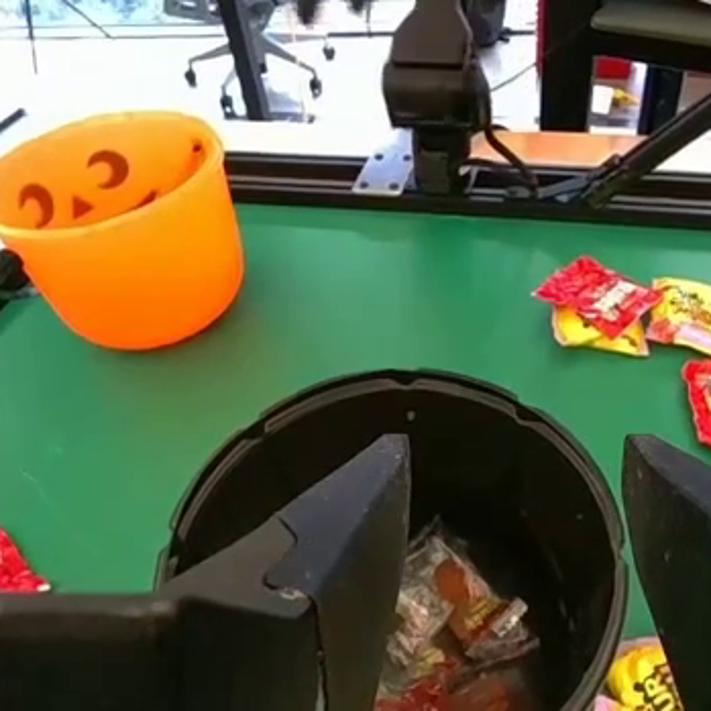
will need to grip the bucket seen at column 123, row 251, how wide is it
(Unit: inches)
About 5.8 inches, judging by the image.
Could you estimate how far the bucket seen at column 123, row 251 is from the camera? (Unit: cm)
Estimated at 43.6 centimeters.
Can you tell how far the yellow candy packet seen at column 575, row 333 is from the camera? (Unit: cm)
The depth is 48.7 centimeters.
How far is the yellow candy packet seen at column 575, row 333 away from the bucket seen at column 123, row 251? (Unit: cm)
Approximately 31.9 centimeters.
